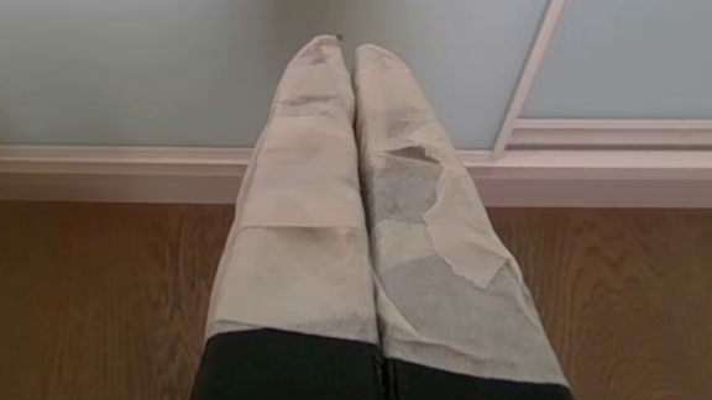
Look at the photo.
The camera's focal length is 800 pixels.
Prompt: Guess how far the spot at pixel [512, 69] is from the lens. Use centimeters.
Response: 75.6cm

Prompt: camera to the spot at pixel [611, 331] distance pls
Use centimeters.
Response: 89.1cm

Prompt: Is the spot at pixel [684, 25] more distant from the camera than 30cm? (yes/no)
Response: yes

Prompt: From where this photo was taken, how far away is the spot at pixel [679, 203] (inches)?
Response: 38.2in

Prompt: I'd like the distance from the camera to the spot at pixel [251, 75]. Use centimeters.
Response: 73.7cm

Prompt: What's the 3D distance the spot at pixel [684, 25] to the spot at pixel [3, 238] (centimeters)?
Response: 71.5cm

